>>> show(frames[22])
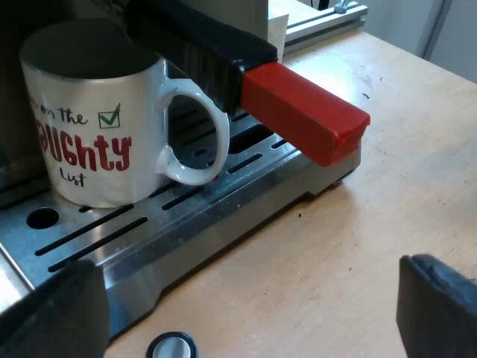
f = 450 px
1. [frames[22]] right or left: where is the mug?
left
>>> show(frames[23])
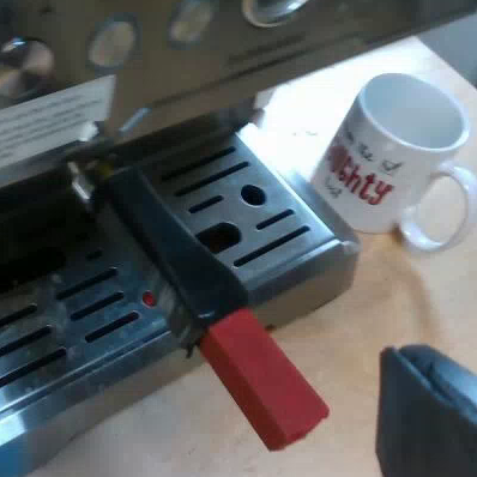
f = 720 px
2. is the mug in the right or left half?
right
